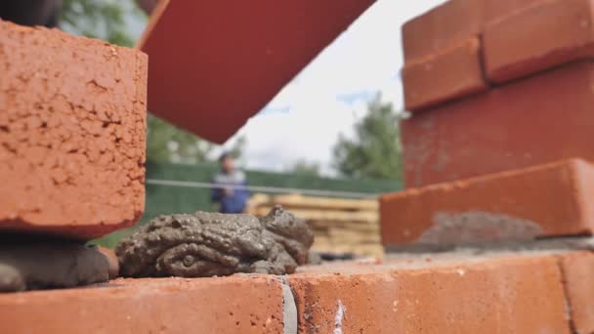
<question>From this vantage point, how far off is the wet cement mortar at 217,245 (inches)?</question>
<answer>25.8</answer>
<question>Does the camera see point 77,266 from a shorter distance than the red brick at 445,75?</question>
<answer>yes</answer>
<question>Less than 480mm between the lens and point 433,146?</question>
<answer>no</answer>
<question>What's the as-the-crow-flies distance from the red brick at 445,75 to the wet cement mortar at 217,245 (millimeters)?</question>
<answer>416</answer>
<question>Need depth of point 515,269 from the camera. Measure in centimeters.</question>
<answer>72.9</answer>
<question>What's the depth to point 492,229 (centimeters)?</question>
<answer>86.2</answer>
